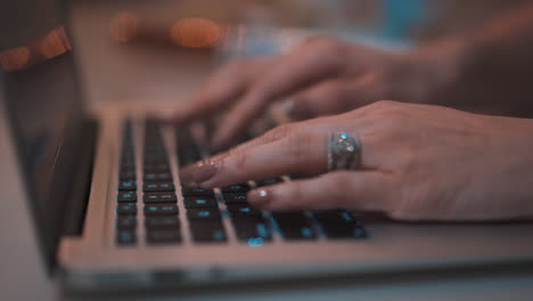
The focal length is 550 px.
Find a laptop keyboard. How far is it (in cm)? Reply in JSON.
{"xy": [206, 203], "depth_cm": 26.0}
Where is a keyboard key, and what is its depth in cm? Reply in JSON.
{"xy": [339, 225], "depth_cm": 24.7}
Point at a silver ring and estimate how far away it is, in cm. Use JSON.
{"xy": [344, 152], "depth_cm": 25.6}
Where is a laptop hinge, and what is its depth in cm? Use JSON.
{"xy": [81, 181], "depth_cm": 28.4}
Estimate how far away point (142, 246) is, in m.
0.226
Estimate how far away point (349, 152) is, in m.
0.256
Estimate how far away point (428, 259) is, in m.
0.236
